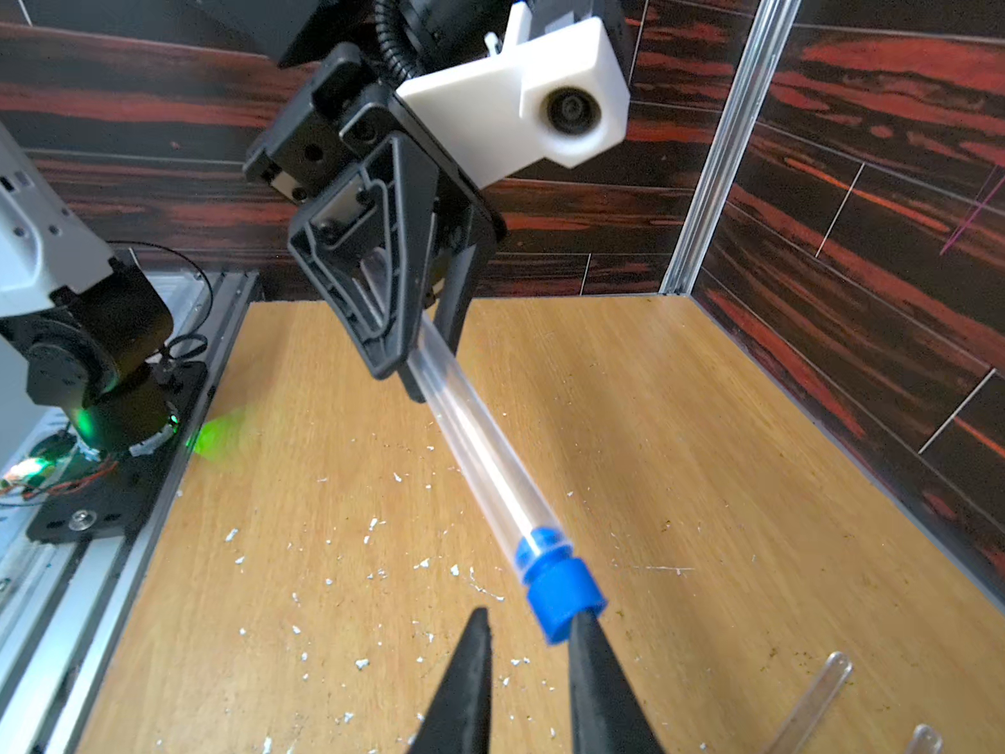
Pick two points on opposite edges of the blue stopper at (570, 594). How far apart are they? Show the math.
Physical size ≈ 1.5 cm
Opposite edges: (535, 614), (594, 581)
Size in the image = √((594 − 535)² + (614 − 581)²) = 68 px
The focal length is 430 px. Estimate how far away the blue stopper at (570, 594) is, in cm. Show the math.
Depth = focal length × physical size / size in the image = 430 × 1.5 / 68 = 9.5 cm
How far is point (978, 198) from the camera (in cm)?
41.1
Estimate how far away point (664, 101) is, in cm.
65.8
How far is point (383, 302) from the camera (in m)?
0.170
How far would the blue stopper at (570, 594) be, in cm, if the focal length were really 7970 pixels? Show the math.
Depth = focal length × physical size / size in the image = 7970 × 1.5 / 68 = 175.8 cm
